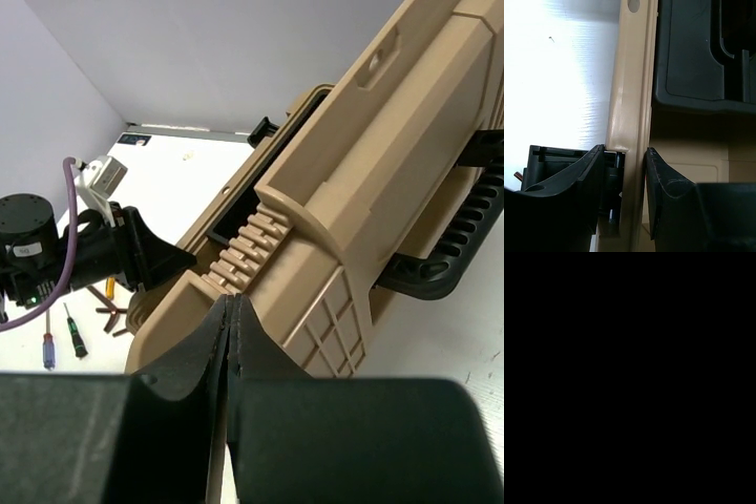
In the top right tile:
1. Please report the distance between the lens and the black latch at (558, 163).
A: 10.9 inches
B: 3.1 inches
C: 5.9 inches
C: 5.9 inches
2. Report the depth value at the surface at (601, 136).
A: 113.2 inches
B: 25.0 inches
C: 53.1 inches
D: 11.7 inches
D: 11.7 inches
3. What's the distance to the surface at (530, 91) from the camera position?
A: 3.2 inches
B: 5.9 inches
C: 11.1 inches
C: 11.1 inches
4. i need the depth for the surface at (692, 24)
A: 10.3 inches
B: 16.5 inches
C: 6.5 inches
C: 6.5 inches
